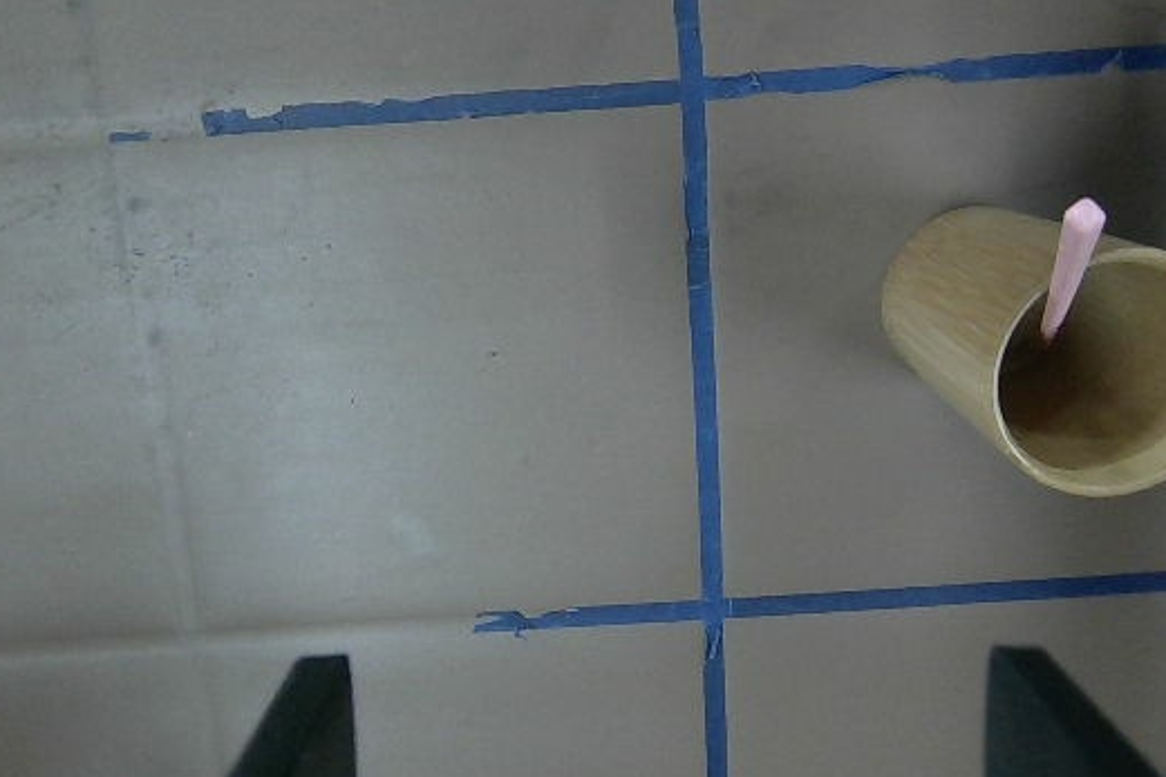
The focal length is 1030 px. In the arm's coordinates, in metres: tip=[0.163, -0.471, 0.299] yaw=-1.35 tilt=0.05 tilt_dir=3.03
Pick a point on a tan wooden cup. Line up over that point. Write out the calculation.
Tan wooden cup: pixel (1102, 413)
Where the gripper would land: (625, 338)
Offset right in the picture ≈ 0.175 m
Offset up in the picture ≈ -0.019 m
Picture right, in the arm's axes = (cos(yaw), sin(yaw)) = (cos(-1.35), sin(-1.35)) = (0.219, -0.976)
Picture up, in the arm's axes = (-sin(yaw), cos(yaw)) = (0.976, 0.219)
Move = offset right * picture right + offset up * picture up = 0.175 * (0.219, -0.976) + (-0.019) * (0.976, 0.219) = (0.020, -0.175) m
Goal = tip + move = (0.163, -0.471) + (0.020, -0.175) = (0.183, -0.646) m
Length of the move = sqrt(0.020^2 + (-0.175)^2) = 0.176 m
Lined up before the move (within 0.02 m)? 0.176 >= 0.02, so no
